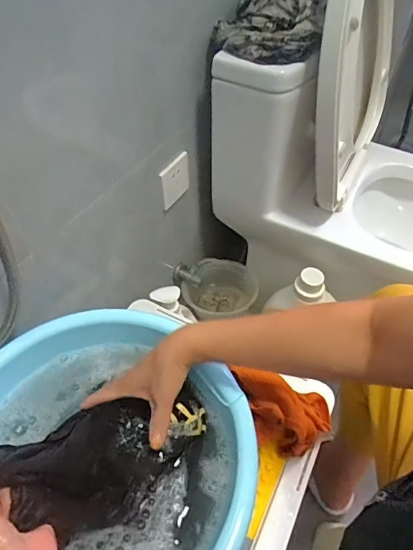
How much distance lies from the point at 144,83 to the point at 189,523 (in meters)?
0.647

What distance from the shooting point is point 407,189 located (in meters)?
0.979

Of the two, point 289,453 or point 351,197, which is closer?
point 289,453

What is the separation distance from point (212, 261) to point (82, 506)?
2.093 feet

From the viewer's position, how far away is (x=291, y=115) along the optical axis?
693 millimetres

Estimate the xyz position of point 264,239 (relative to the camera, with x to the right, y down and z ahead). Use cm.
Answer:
(12.7, -7.9, 90.1)

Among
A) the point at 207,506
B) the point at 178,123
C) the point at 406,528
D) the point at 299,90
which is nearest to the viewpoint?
the point at 406,528

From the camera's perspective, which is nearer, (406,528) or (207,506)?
(406,528)

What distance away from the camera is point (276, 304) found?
38.10 inches

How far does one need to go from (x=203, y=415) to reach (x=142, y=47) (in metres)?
0.566

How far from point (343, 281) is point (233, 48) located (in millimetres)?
507

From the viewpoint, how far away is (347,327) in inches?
15.43

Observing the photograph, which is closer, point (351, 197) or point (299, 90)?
point (299, 90)

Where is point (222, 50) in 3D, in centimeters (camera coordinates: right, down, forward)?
(2.6, -36.5, 64.6)

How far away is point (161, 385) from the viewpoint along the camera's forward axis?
48.3cm

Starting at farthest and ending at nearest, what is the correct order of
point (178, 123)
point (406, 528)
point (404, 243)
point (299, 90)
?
point (404, 243)
point (178, 123)
point (299, 90)
point (406, 528)

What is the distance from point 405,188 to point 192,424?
0.773 metres

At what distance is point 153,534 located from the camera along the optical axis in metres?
0.452

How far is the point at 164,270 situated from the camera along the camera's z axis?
997 mm

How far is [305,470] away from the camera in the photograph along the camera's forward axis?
0.597 metres

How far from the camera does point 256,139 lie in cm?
74.8

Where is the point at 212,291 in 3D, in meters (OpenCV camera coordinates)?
(0.016, 0.039, 1.013)

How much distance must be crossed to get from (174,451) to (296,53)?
1.931 feet
